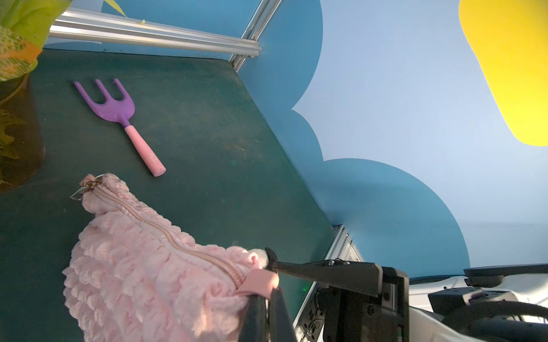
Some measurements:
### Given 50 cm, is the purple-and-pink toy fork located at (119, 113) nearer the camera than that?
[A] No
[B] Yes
B

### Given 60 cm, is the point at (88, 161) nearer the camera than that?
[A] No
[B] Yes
B

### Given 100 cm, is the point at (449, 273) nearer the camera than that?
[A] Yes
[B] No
A

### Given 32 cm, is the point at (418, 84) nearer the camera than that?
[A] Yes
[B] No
B

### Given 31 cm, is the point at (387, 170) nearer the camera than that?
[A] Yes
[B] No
B

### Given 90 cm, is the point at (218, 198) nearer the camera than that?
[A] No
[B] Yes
B

